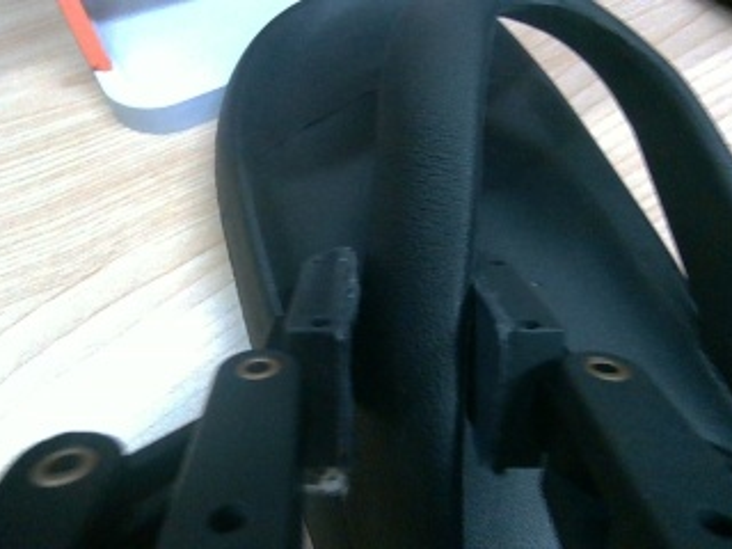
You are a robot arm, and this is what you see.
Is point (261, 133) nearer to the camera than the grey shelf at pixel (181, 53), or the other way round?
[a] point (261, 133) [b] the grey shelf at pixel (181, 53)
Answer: a
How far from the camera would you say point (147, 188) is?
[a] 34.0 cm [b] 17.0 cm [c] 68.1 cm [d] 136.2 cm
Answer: b
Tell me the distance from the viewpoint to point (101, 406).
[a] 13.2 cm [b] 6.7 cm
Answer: a
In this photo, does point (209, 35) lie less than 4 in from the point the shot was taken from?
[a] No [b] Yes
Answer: a
